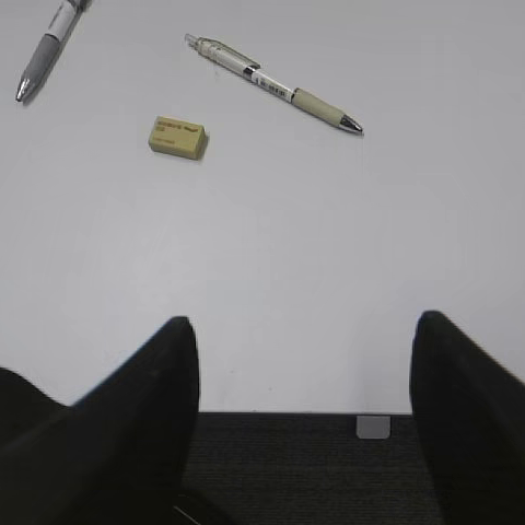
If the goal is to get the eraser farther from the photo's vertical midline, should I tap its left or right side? right
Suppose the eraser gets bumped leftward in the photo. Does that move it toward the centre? no
